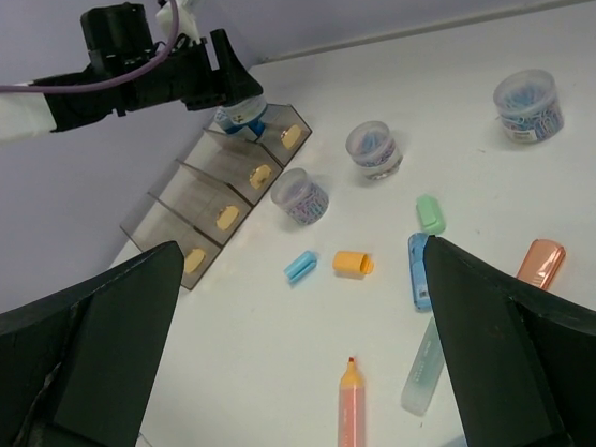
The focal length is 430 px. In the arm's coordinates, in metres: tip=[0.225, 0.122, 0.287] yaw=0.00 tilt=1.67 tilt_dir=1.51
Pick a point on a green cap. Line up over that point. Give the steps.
Green cap: at (432, 213)
Going straight down, the gripper lands at: (508, 442)
Offset right in the image ≈ -0.003 m
Offset up in the image ≈ 0.212 m
Image right, in the arm's axes = (cos(yaw), sin(yaw)) = (cos(0.00), sin(0.00)) = (1.000, 0.000)
Image up, in the arm's axes = (-sin(yaw), cos(yaw)) = (0.000, 1.000)
Move = offset right * image right + offset up * image up = -0.003 * (1.000, 0.000) + 0.212 * (0.000, 1.000) = (-0.003, 0.212) m
New position = tip + move = (0.225, 0.122) + (-0.003, 0.212) = (0.222, 0.334) m
Distance to move = sqrt((-0.003)^2 + 0.212^2) = 0.212 m
Lined up already (within 0.02 m)? 0.212 >= 0.02, so no
